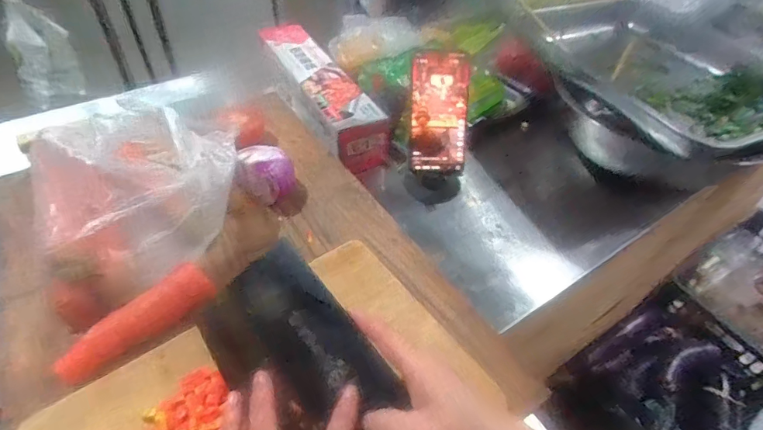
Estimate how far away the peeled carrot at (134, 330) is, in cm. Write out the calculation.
Edges: (58, 376), (207, 276)
Actual size across the line of sight ≈ 15.5 cm
Size in the image = √((207 − 58)² + (376 − 276)²) = 179 px
Focal length ≈ 430 px
Distance = focal length × actual size ÷ size in the image = 430 × 15.5 ÷ 179 = 37.2 cm
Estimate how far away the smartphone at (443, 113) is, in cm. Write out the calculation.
Edges: (442, 51), (437, 173)
Actual size across the line of sight ≈ 15.2 cm
Size in the image = √((442 − 437)² + (173 − 51)²) = 122 px
Distance = focal length × actual size ÷ size in the image = 430 × 15.2 ÷ 122 = 53.6 cm
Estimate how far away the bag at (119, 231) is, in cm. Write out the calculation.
Edges: (84, 118), (84, 331)
Actual size across the line of sight ≈ 20.5 cm
Size in the image = 331 − 118 = 213 px
Distance = focal length × actual size ÷ size in the image = 430 × 20.5 ÷ 213 = 41.4 cm
